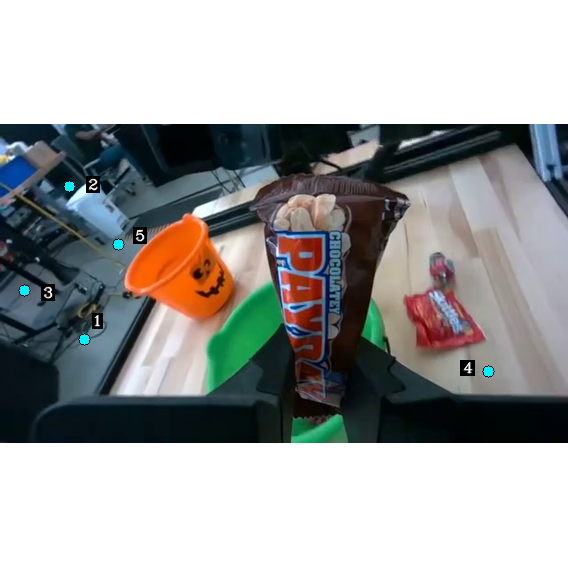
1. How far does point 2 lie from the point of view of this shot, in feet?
About 12.3 feet from the camera.
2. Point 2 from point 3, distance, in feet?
About 4.9 feet.
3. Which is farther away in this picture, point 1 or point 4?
It's point 1.
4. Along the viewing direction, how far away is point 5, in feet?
Estimated at 11.7 feet.
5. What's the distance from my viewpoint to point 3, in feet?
It's about 12.1 feet away.
